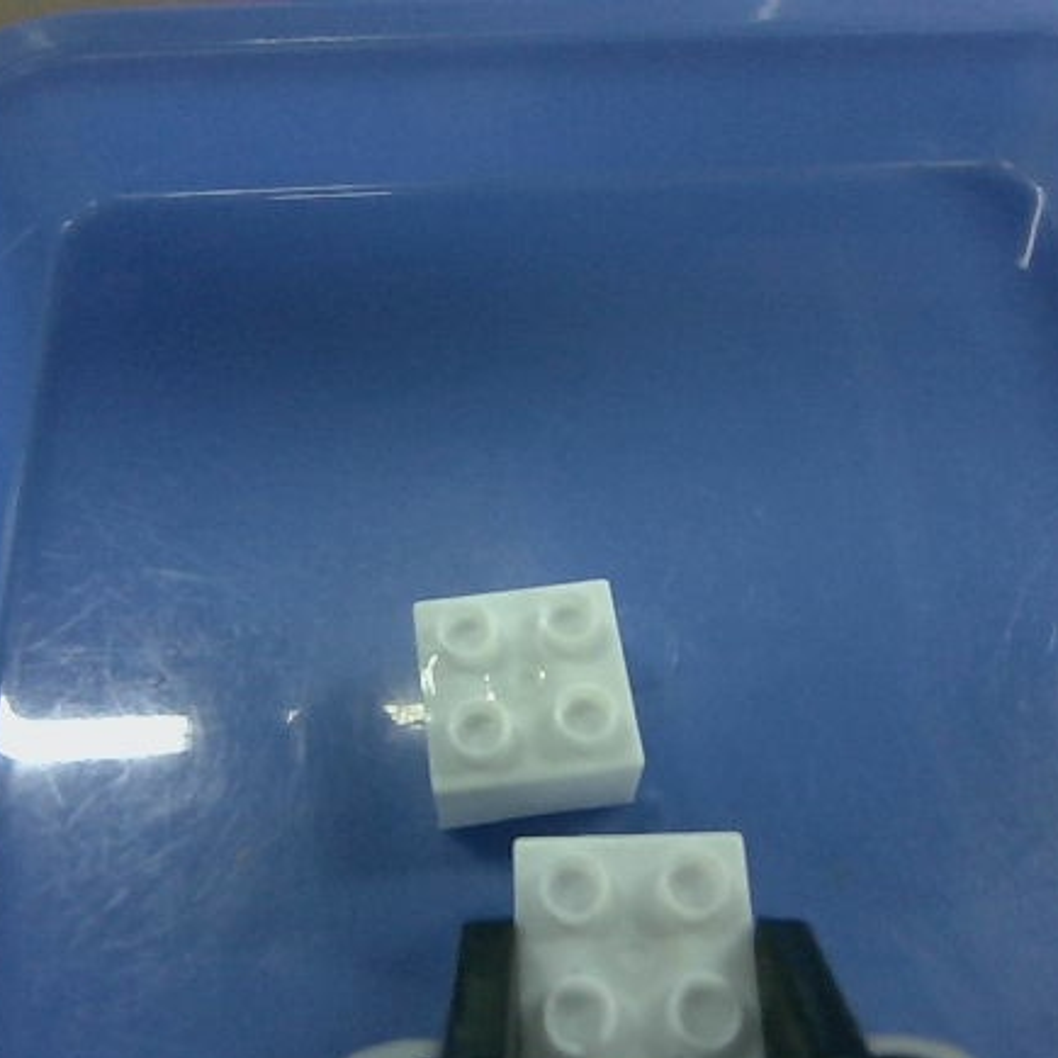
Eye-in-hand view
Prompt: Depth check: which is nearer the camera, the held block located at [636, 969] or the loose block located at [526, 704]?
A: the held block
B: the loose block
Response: A

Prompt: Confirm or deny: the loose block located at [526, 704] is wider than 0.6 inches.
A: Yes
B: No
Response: A

